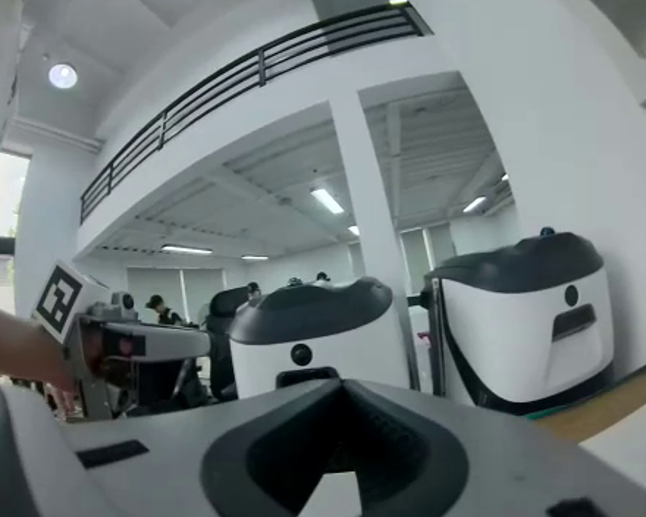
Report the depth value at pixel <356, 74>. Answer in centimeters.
140.1

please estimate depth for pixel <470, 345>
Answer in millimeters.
523

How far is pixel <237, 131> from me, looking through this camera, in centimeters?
170.2

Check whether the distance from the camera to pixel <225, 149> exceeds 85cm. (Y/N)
Y.

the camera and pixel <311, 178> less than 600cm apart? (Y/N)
Y.

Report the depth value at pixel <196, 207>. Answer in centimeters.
320.9

